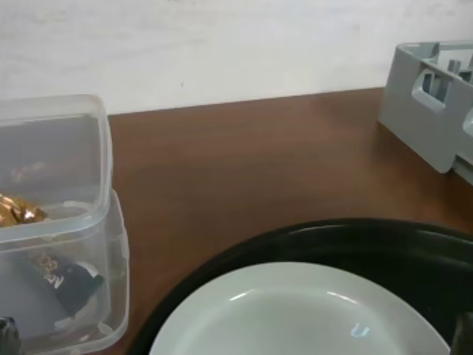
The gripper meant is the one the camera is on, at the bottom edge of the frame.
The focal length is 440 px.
Straight-line distance, gripper fingertips to the plate at pixel (292, 347)? (in centimeters) Roughly is fine. -> 22 centimeters.
